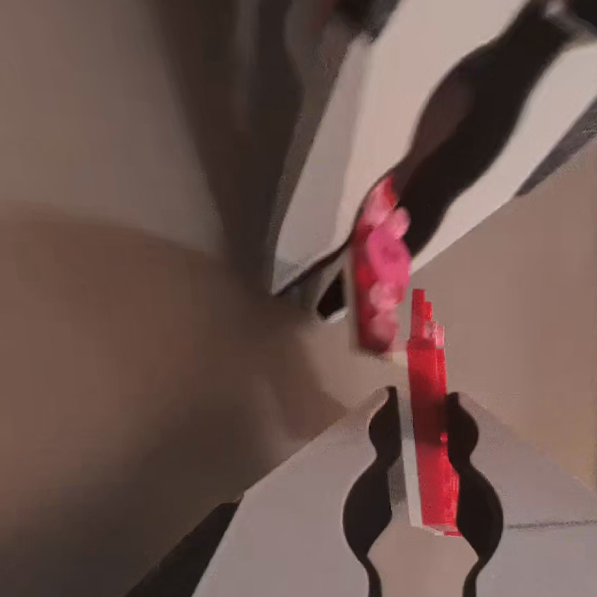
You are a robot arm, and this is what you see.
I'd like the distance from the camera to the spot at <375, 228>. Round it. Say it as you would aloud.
fifteen centimetres
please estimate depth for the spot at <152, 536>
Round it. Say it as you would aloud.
thirteen centimetres
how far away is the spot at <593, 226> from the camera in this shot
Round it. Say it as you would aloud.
thirty-five centimetres
